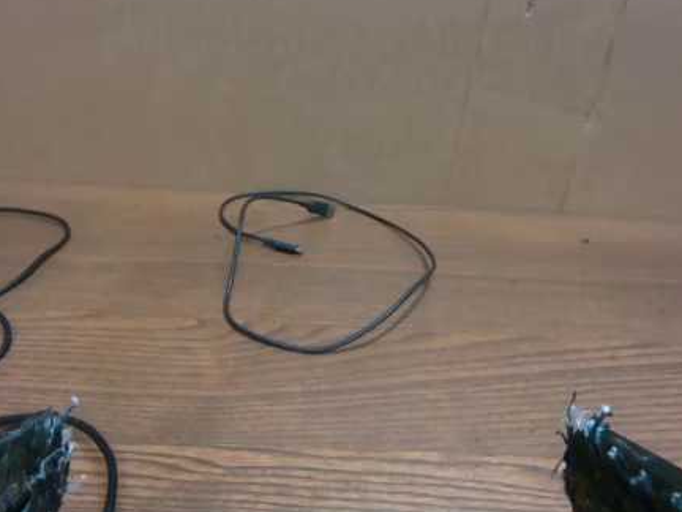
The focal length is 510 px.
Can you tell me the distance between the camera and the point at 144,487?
0.883ft

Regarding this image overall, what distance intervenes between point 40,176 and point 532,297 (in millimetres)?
573

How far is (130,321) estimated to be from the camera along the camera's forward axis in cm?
39.0

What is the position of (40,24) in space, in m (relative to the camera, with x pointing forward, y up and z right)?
(0.532, 0.246, -0.319)

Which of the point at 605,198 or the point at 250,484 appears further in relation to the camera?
the point at 605,198

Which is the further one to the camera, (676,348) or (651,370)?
(676,348)

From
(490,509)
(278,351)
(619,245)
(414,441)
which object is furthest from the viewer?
(619,245)

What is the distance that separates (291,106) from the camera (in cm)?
58.2

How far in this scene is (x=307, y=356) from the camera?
37.3 centimetres

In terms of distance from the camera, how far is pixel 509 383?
367 millimetres

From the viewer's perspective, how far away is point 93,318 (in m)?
0.39

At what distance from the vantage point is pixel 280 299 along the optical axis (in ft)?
1.42

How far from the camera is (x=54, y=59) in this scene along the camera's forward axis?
21.61 inches

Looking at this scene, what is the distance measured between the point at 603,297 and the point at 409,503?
30.6 centimetres

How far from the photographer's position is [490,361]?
0.39 meters

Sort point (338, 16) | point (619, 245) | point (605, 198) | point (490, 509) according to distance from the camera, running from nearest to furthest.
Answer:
point (490, 509) → point (338, 16) → point (619, 245) → point (605, 198)

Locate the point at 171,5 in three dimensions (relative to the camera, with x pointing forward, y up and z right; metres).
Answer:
(0.528, 0.261, -0.177)

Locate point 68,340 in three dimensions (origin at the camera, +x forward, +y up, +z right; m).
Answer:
(0.363, -0.061, -0.198)

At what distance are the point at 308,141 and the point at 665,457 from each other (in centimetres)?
45.1

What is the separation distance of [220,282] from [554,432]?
0.29m

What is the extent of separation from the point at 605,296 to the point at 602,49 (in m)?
0.28

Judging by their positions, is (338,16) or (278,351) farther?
(338,16)

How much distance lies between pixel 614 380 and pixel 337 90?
0.40m
